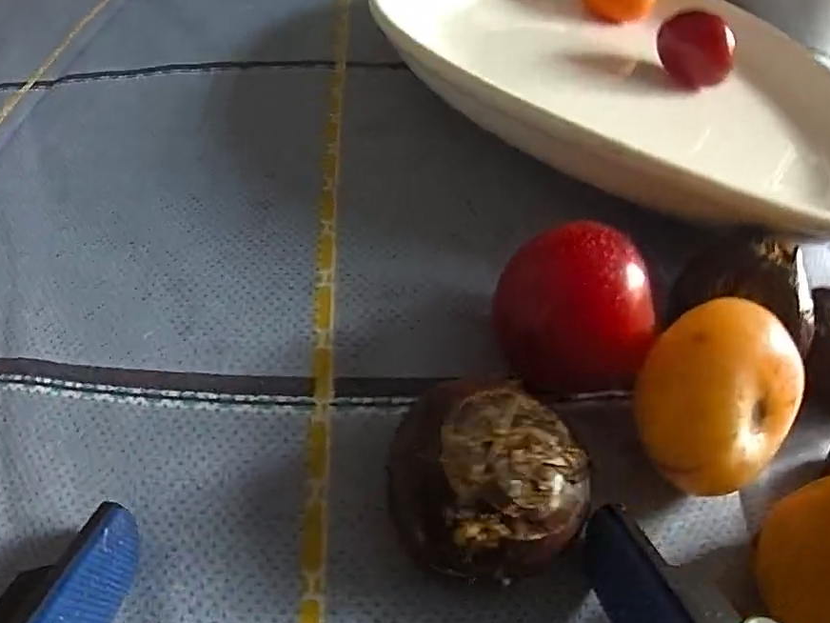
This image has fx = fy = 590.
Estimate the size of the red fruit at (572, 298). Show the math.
Actual size ≈ 3.8 cm
Endpoints: (565, 223), (581, 393)
Apparent size = √((581 − 565)² + (393 − 223)²) = 171 px
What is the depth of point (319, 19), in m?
0.269
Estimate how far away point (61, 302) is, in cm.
15.5
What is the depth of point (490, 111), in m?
0.159
